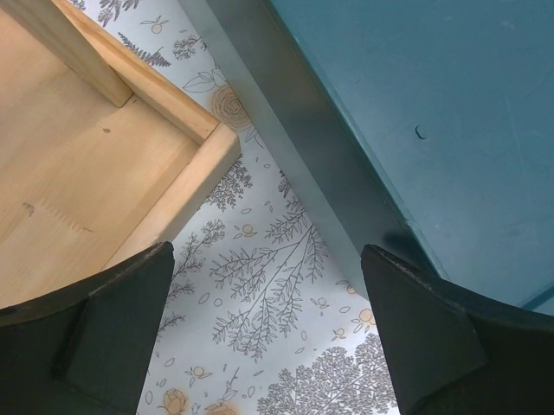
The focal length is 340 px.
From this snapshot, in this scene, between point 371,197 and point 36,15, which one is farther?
point 36,15

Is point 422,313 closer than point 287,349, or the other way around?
point 422,313

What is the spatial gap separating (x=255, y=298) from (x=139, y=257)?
0.159 metres

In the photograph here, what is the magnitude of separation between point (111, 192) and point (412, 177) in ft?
0.736

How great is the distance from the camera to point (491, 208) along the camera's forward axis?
116 millimetres

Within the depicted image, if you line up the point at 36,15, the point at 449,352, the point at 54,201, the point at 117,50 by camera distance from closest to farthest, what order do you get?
the point at 449,352 → the point at 36,15 → the point at 117,50 → the point at 54,201

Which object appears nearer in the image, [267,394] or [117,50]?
[117,50]

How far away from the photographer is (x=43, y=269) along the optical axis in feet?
0.837

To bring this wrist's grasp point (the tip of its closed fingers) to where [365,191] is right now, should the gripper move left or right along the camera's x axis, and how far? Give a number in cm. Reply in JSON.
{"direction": "right", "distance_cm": 3.8}

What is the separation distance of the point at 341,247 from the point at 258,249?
0.243 ft

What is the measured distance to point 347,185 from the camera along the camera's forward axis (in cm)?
14.4

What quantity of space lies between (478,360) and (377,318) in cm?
6.3

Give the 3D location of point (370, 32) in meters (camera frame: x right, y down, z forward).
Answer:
(0.035, -0.062, 0.117)

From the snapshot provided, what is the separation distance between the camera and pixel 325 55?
115 millimetres

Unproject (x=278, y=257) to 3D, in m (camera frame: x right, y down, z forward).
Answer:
(0.006, 0.037, 0.270)

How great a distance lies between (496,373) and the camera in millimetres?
62

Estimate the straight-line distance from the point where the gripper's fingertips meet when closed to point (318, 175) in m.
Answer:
0.053

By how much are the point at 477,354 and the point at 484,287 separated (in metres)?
0.055

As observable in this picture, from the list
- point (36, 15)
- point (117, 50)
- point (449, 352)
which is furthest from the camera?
point (117, 50)

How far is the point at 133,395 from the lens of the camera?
0.109 m

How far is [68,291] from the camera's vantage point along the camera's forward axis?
3.55 inches

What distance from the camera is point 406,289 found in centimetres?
10.3

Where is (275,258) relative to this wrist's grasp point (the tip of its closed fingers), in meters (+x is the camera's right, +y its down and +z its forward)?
(0.006, 0.020, 0.121)

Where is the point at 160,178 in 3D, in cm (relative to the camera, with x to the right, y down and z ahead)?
(-8.5, -2.5, 26.2)

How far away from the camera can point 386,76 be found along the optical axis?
11.6 cm

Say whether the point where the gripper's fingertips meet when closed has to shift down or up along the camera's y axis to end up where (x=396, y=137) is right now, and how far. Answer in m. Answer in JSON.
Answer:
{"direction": "up", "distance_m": 0.043}

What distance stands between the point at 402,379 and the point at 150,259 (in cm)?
9.4
